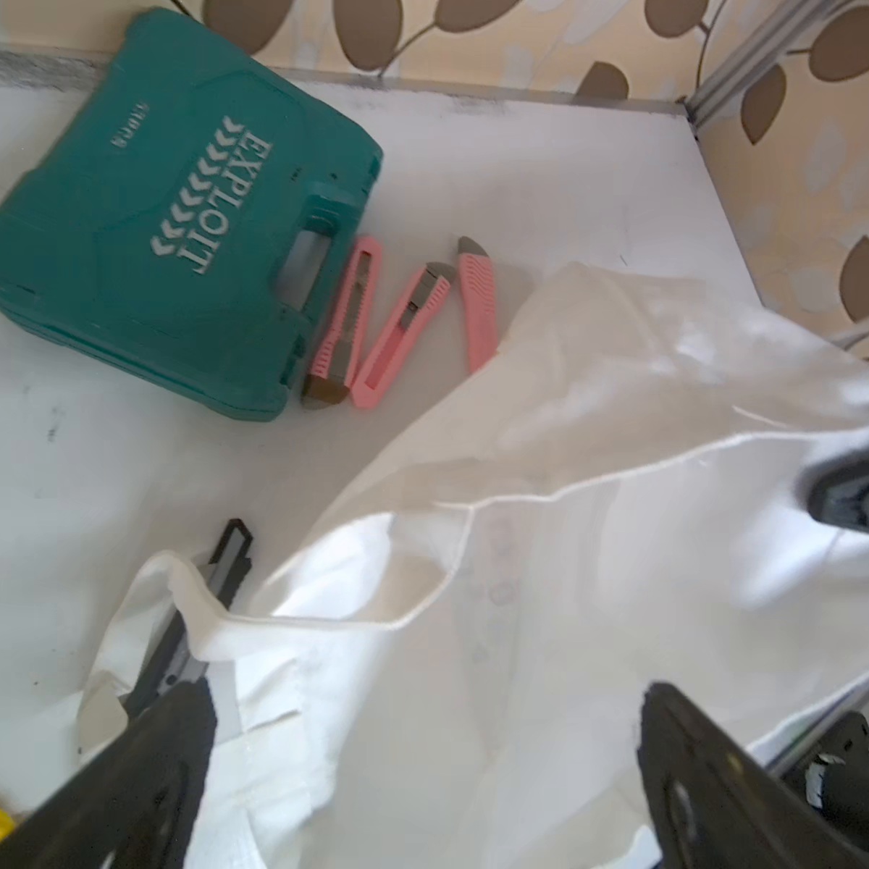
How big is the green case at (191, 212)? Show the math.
Real span: about 24.0 cm
Opposite edges: (98, 358), (279, 77)
Span in the image = sqrt((279 - 98)^2 + (358 - 77)^2) = 334 px
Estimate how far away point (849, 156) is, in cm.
60.2
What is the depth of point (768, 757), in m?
0.47
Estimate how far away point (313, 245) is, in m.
0.40
